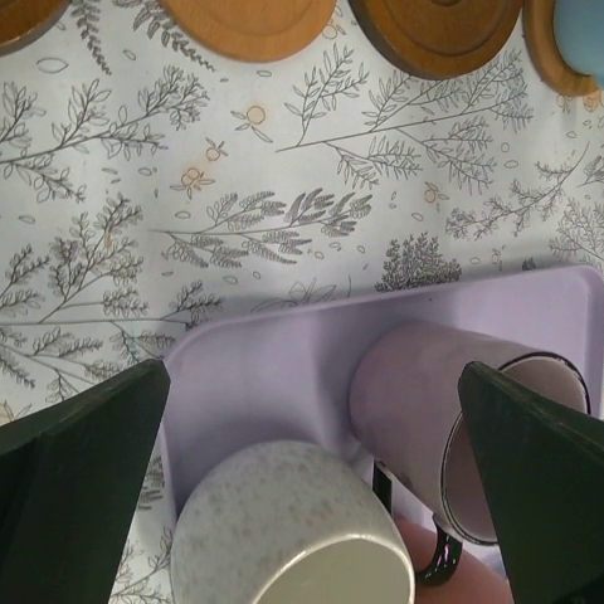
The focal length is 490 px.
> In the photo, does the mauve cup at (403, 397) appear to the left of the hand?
nope
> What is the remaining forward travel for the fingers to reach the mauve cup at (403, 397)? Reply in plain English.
Something like 3.2 centimeters.
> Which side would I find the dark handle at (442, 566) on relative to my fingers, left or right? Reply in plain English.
Easy: right.
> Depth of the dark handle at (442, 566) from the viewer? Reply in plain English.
Looks like 21.7 centimeters.
